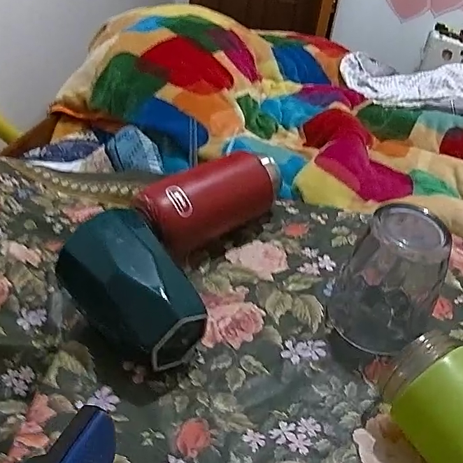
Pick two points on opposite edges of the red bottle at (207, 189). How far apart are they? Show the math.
Physical size ≈ 5.6 cm
Endpoints: (195, 166), (229, 231)
Apparent size = √((229 - 195)² + (231 - 166)²) = 73 px
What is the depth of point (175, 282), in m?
0.237
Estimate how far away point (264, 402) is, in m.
0.249
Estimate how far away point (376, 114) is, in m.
0.788
